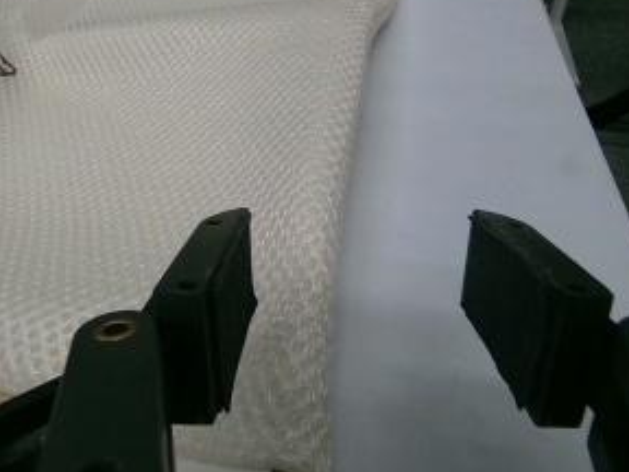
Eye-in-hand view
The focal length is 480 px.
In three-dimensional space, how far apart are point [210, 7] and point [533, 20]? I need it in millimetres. 180 mm.
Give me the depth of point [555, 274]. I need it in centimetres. 7.5 cm.
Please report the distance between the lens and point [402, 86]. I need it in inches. 8.7 in.
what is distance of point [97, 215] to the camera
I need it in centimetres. 18.0 cm.
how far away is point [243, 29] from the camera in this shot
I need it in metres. 0.245 m.
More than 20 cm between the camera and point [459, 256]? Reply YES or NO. NO.
